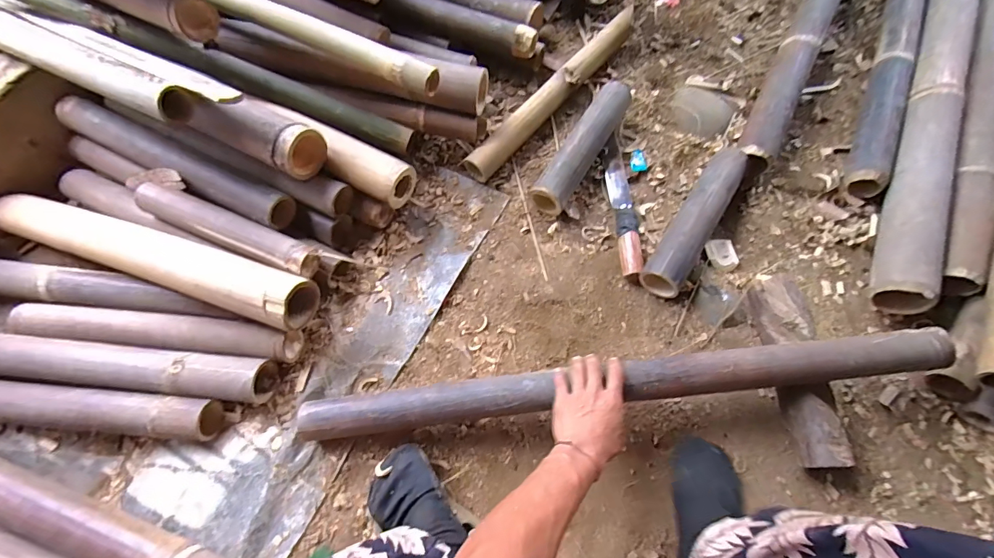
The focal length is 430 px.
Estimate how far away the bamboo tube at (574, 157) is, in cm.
81.4
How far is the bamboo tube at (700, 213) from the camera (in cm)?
73.6
